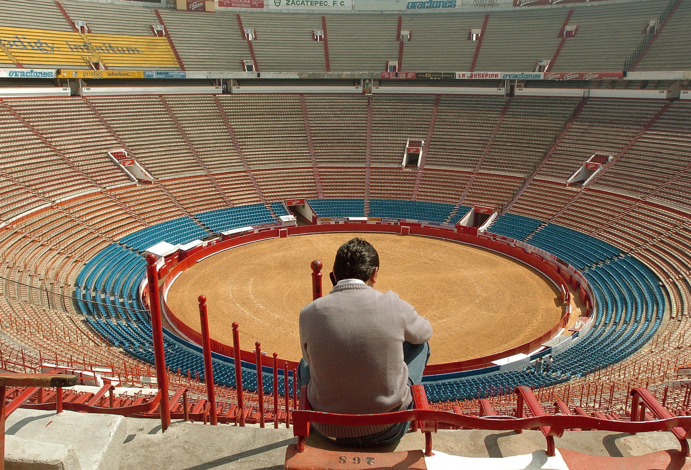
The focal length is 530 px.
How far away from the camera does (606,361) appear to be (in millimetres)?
18189

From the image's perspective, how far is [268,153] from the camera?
42665mm

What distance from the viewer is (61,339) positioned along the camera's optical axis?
60.8ft

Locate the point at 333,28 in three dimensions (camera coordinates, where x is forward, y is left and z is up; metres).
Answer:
(52.50, 1.21, 20.64)

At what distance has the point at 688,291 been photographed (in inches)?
887

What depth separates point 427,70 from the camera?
47015 mm

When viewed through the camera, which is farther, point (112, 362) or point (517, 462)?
point (112, 362)

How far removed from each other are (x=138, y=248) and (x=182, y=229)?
3.86m

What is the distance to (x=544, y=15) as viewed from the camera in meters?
49.4

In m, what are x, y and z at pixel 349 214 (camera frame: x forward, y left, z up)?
(39.09, -0.31, 1.56)

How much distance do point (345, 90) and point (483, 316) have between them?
30.4 metres

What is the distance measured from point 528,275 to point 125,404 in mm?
23296

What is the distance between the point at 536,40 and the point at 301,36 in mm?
21876

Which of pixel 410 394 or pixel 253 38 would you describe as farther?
pixel 253 38

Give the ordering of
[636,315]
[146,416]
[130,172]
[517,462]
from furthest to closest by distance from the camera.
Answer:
[130,172] > [636,315] > [146,416] > [517,462]

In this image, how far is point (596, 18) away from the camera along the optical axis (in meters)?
46.7

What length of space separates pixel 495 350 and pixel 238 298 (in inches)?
492

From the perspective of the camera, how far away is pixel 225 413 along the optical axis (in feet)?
43.9

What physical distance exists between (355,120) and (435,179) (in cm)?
982

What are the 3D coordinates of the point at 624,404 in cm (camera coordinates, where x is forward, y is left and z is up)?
(1405, -746, -454)

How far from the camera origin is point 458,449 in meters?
4.69

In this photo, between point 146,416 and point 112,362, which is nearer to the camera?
point 146,416

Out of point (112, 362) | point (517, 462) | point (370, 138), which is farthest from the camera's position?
point (370, 138)
